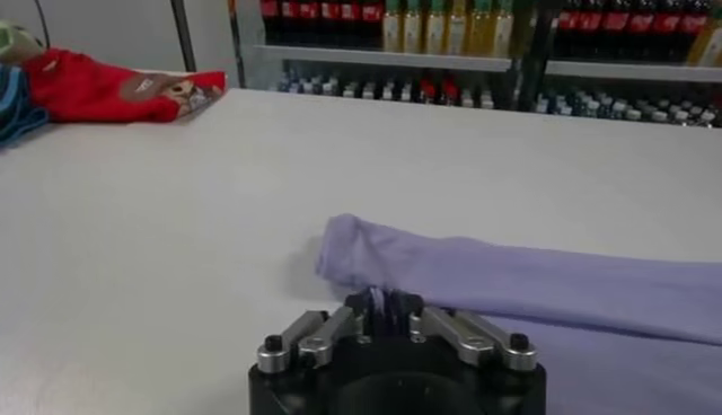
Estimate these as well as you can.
Which is nearer to us in this shot, the spot at pixel (x=199, y=52) or the spot at pixel (x=174, y=332)? Format: JSON
=> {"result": "spot at pixel (x=174, y=332)"}
distance the spot at pixel (x=91, y=210) and the spot at pixel (x=174, y=332)
(Unit: millimeters) Format: JSON
=> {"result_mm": 158}
farther from camera: the spot at pixel (x=675, y=274) than the spot at pixel (x=91, y=210)? Format: JSON
=> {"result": false}
The spot at pixel (x=573, y=214) nearer to the lens than the spot at pixel (x=264, y=173)? Format: JSON
=> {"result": true}
